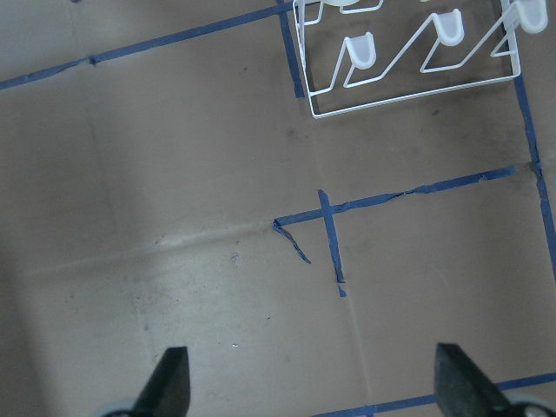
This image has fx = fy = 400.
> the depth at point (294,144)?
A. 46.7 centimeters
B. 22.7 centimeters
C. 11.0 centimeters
A.
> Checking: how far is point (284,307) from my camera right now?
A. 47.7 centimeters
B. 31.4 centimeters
A.
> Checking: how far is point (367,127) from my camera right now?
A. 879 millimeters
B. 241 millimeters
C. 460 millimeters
C.
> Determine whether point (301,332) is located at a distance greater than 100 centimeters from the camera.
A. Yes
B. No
B.
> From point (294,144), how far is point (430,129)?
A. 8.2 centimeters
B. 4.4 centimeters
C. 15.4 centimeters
C.
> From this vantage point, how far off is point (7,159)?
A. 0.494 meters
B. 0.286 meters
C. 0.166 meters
A.
